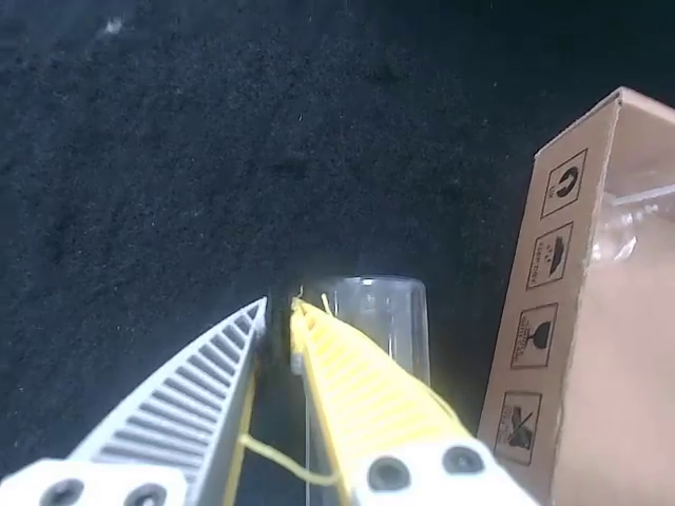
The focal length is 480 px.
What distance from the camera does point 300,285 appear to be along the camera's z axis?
0.654ft

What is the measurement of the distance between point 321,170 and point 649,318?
0.541 ft

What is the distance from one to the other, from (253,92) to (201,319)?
107 mm

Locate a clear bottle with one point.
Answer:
[380,316]

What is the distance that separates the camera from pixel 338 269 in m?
0.20

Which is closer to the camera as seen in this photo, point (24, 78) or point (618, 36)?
point (24, 78)

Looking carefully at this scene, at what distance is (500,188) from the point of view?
228 mm

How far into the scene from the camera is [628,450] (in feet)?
0.66

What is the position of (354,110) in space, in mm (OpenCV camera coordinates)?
(13, -66, 228)

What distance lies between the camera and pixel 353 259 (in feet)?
0.68

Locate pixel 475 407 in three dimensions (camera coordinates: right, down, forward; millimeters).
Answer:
(61, 65, 197)

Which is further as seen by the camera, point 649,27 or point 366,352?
point 649,27

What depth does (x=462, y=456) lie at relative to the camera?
81mm

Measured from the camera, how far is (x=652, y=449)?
0.662 ft

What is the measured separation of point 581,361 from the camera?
20.8cm

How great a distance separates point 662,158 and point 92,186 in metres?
0.23

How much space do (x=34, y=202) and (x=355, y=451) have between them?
17.1 centimetres

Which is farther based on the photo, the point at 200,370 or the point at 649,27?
the point at 649,27
